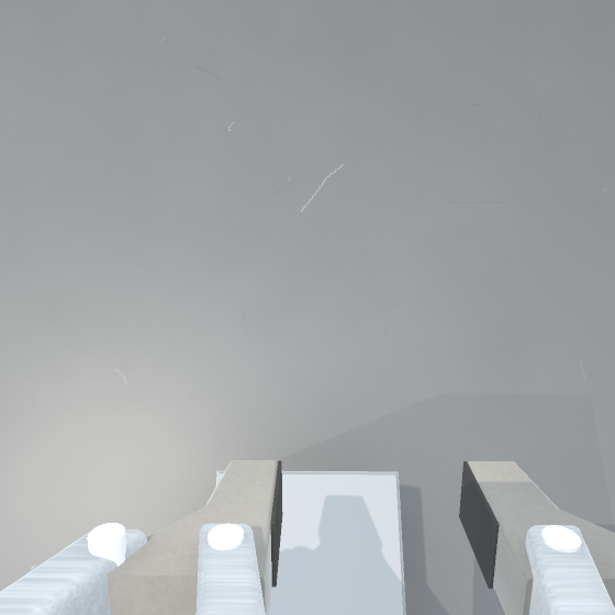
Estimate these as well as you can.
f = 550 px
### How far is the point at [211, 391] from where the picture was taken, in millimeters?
I'd estimate 193 mm.

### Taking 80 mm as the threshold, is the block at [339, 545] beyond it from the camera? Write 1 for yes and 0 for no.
1

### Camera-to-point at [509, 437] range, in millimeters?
The point at [509, 437] sits about 192 mm away.

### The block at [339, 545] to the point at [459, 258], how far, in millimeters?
Somewhere around 121 mm.

